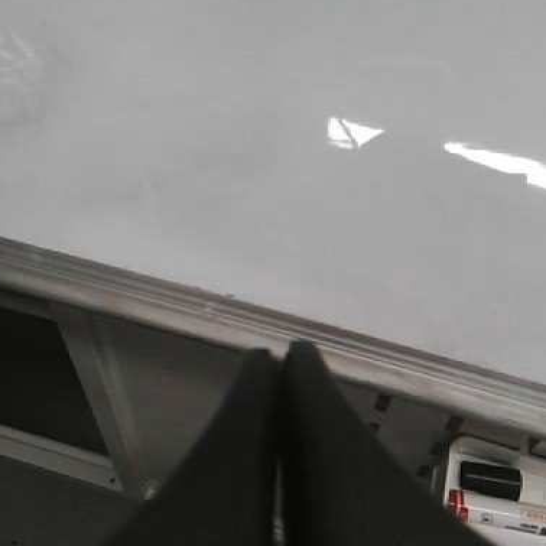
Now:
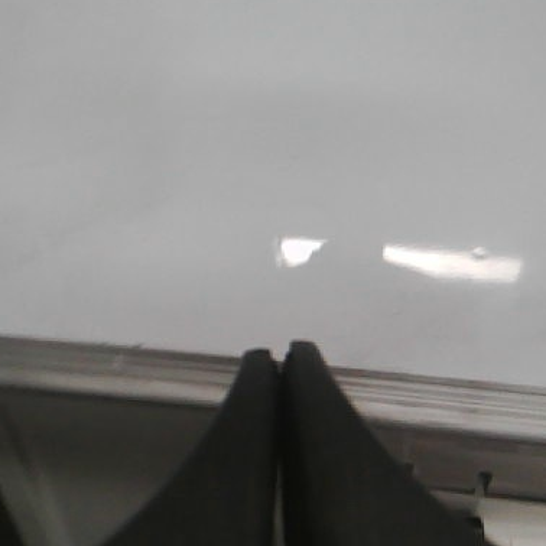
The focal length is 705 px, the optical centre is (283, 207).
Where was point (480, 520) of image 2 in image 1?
[519, 472]
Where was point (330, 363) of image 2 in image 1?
[416, 347]
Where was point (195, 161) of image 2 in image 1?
[312, 126]
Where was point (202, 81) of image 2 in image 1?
[332, 43]
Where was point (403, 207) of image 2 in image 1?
[524, 210]
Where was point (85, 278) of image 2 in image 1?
[186, 223]
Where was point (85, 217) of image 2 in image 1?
[192, 164]
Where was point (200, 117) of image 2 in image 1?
[323, 81]
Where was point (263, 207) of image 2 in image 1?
[375, 185]
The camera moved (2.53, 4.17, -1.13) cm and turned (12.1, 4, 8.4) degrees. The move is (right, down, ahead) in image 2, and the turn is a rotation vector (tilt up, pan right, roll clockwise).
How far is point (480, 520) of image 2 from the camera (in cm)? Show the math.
In image 1: (519, 472)
Lens distortion: small
Without the rotation = (519, 472) rotated by (-12.1, -4, -8.4) degrees = (537, 611)
Parallax in y = 611 - 520 = 91 px
Pixels from centre = 611 - 207 = 404 px
Depth = (focal length · move down - pixels from centre · move ahead) / parallax = (705 · 4.17 - 404 · (-1.13)) / 91 = (2939.85 - (-456.52)) / 91 = 3396.37 / 91 = 37.3 cm
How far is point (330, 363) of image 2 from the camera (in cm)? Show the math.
In image 1: (416, 347)
Lens distortion: small
Without the rotation = (416, 347) rotated by (-12.1, -4, -8.4) degrees = (404, 489)
Parallax in y = 489 - 363 = 126 px
Pixels from centre = 489 - 207 = 282 px
Depth = (focal length · move down - pixels from centre · move ahead) / parallax = (705 · 4.17 - 282 · (-1.13)) / 126 = (2939.85 - (-318.66)) / 126 = 3258.51 / 126 = 25.9 cm
